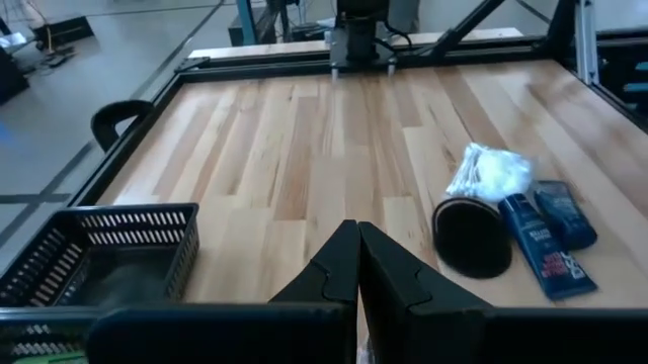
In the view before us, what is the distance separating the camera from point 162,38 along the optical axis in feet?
11.677

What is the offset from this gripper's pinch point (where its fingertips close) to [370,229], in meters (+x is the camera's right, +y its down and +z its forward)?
(0.003, -0.006, -0.011)

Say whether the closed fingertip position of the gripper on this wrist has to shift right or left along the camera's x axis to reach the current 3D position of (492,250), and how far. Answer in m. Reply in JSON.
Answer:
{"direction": "right", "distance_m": 0.153}

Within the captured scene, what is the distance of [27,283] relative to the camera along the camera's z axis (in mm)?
296

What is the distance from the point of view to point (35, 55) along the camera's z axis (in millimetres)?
3349

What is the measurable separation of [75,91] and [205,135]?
3.072 meters

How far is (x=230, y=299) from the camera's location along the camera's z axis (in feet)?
1.002

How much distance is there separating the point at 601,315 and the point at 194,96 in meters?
0.672

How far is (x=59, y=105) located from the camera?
260.4 cm

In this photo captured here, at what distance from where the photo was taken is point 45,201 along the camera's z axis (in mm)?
1750

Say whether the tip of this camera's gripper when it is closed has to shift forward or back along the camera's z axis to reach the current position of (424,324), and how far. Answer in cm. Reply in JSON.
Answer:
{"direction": "back", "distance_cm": 5.9}

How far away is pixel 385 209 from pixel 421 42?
0.497 meters

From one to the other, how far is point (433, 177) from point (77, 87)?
3438 mm

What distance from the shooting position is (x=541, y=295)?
0.285 metres

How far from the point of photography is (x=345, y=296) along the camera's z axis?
0.061 m

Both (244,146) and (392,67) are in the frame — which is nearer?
(244,146)

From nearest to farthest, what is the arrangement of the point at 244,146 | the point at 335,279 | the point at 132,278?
the point at 335,279 → the point at 132,278 → the point at 244,146

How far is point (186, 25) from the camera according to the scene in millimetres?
3710

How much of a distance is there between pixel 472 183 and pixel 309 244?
0.200 metres

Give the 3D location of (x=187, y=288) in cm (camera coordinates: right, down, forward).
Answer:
(-13.4, 10.1, 31.7)

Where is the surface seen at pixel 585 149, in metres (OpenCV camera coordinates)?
(0.337, -0.047, 0.422)

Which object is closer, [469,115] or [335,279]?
[335,279]

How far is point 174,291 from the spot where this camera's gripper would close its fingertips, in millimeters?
236

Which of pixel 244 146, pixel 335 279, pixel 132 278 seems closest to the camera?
pixel 335 279

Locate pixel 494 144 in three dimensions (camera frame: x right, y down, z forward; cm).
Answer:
(22.9, -5.6, 44.4)

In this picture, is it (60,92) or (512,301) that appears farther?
(60,92)

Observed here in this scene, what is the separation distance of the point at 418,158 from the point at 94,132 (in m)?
0.496
